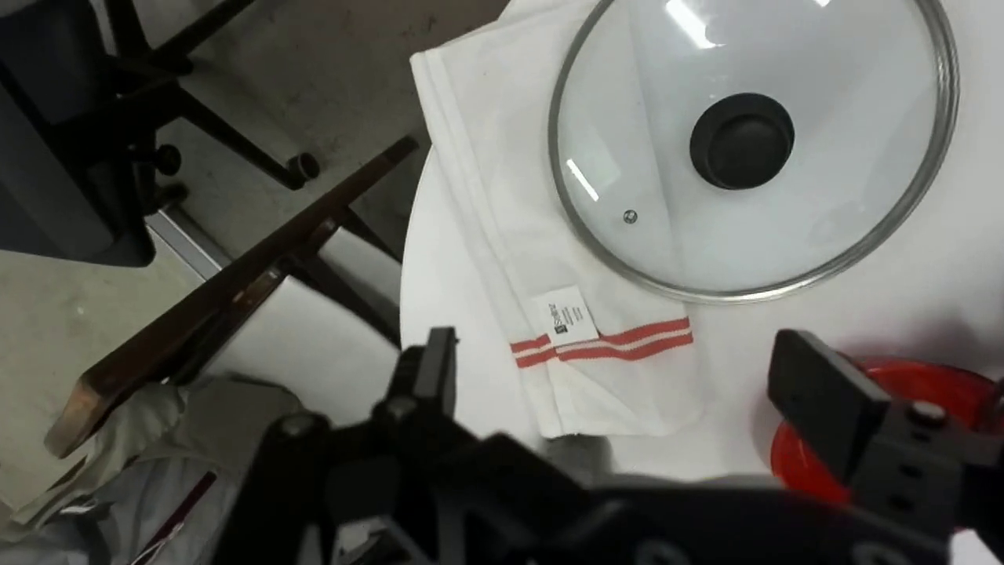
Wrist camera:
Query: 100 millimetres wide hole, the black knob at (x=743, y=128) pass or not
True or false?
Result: true
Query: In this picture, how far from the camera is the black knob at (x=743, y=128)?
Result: Maybe 330 millimetres.
